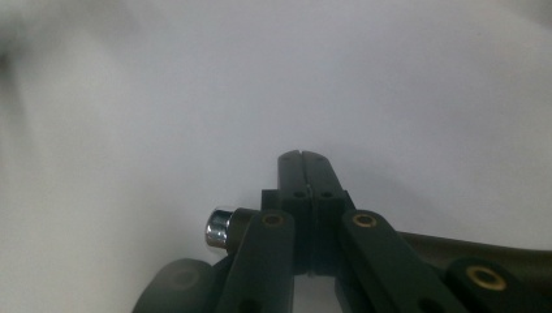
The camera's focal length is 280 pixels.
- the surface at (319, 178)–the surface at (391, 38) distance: 9.6 centimeters
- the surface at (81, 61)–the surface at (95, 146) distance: 8.2 centimeters
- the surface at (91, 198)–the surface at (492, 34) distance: 21.5 centimeters
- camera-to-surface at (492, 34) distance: 12.7 centimeters
